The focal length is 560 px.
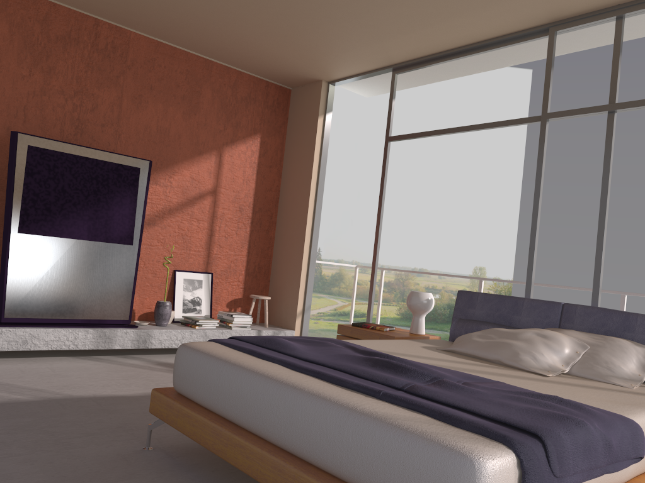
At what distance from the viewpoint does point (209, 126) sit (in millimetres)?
6139

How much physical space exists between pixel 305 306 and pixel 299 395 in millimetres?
4271

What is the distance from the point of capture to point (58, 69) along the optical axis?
510cm

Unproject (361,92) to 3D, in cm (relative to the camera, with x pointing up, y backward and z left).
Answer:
(180, -674, -47)

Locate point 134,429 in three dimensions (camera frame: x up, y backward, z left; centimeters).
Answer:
(-106, -314, 106)

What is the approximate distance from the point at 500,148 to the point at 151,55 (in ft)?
66.9

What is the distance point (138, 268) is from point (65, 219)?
1.06 m

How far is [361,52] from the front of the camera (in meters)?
5.49

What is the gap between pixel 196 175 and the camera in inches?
239

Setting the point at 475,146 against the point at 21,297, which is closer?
the point at 21,297

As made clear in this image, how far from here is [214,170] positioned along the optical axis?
6.20 meters

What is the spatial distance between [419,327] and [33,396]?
278 centimetres

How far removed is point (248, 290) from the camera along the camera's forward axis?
6555 millimetres

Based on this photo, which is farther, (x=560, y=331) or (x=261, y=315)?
(x=261, y=315)

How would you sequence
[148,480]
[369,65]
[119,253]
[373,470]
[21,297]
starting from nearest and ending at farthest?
[373,470], [148,480], [21,297], [119,253], [369,65]

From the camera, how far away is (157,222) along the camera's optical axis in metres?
5.78

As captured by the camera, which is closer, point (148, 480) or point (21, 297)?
point (148, 480)

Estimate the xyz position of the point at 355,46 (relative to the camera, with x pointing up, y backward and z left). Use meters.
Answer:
(1.87, -5.37, -0.32)

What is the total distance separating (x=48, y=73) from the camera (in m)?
5.05

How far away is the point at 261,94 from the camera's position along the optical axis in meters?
6.57

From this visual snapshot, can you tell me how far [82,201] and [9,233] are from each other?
0.63 meters

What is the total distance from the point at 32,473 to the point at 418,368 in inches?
69.0

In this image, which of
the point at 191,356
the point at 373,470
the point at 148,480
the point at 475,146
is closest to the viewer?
the point at 373,470
